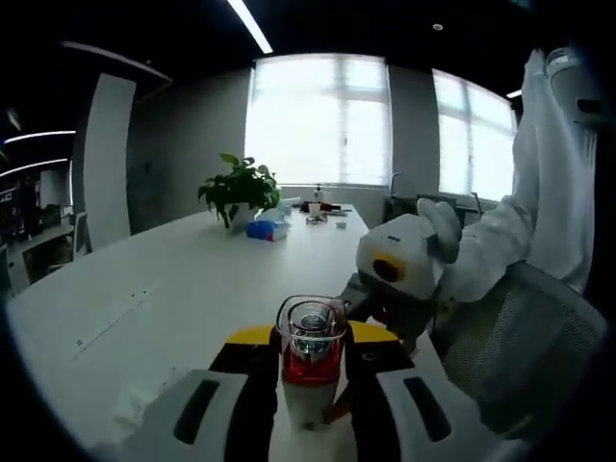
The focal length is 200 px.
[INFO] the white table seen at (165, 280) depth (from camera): 0.416 m
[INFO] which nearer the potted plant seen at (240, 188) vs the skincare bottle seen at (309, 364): The skincare bottle
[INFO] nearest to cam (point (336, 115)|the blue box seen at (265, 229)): The blue box seen at (265, 229)
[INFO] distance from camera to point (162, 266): 0.493 m
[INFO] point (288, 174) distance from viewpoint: 2.421 m
